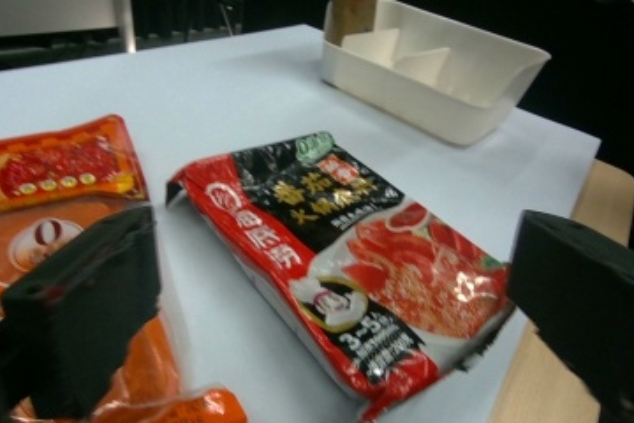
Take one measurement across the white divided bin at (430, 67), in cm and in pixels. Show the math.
Actual span ≈ 20.8 cm
Edge pixels: (342, 45), (516, 102)
Span in pixels = √((516 − 342)² + (102 − 45)²) = 183 px
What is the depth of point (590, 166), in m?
0.436
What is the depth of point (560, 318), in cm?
7.5
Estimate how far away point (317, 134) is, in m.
0.318
